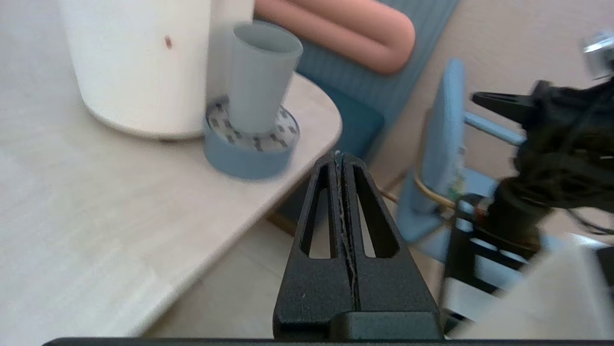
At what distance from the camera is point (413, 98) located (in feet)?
4.177

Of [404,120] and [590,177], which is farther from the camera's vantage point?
[404,120]

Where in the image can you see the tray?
(249, 144)

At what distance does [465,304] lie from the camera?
1.307 ft

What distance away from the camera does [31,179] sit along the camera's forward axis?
1.059 ft

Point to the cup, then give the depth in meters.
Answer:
(261, 77), 0.330 meters

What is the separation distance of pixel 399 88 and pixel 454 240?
0.905 m

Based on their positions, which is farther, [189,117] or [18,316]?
[189,117]

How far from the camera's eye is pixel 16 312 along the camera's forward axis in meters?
0.238

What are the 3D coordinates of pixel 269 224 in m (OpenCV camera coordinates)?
(-0.161, 0.195, 1.319)

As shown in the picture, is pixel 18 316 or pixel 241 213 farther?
pixel 241 213

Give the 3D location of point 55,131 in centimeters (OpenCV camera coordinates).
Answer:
(-30.8, -5.7, 37.8)

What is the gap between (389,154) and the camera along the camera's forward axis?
1.454 m

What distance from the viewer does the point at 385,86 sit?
1.280 meters

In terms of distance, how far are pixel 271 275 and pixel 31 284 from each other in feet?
3.099

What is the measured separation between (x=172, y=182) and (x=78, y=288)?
146mm

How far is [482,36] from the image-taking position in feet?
3.482

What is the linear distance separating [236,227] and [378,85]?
3.596 ft

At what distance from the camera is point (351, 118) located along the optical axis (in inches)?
49.60
